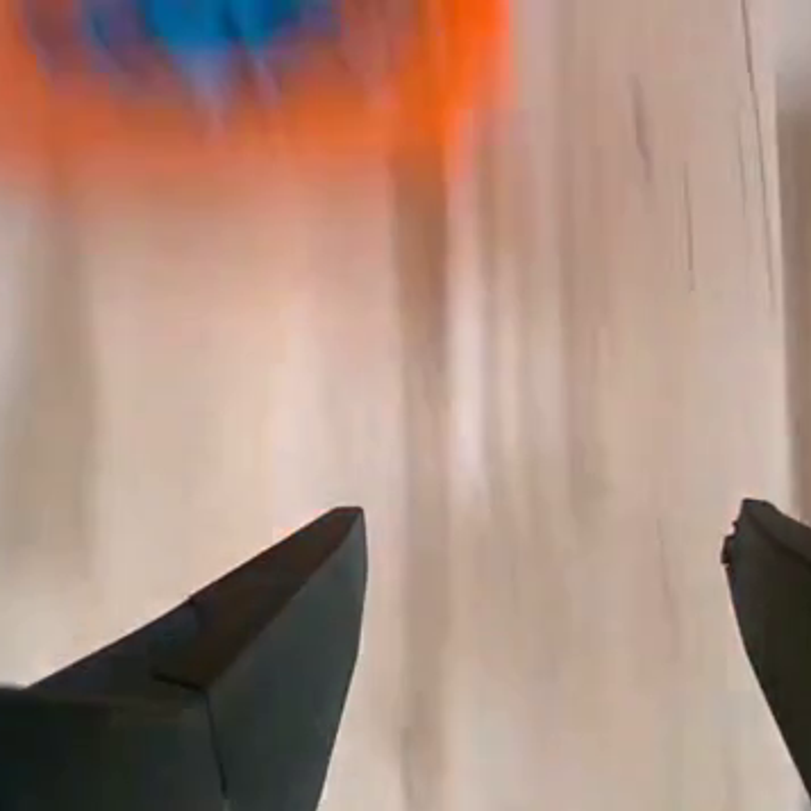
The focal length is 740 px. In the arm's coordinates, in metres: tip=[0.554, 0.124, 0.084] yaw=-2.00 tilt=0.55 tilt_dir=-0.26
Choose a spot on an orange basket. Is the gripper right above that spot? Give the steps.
Orange basket: at (26, 121)
Spot straight below the gripper: (560, 542)
Offset right in the image ≈ -0.153 m
Offset up in the image ≈ 0.119 m
Image right, in the arm's axes = (cos(yaw), sin(yaw)) = (cos(-2.00), sin(-2.00)) = (-0.416, -0.909)
Image up, in the arm's axes = (-sin(yaw), cos(yaw)) = (0.909, -0.416)
Move = offset right · image right + offset up · image up = -0.153 · (-0.416, -0.909) + 0.119 · (0.909, -0.416) = (0.172, 0.090) m
Goal = tip + move = (0.554, 0.124) + (0.172, 0.090) = (0.726, 0.214) m
Distance to move = √(0.172² + 0.090²) = 0.194 m
Lined up (within 0.02 m)? 0.194 ≥ 0.02, so no
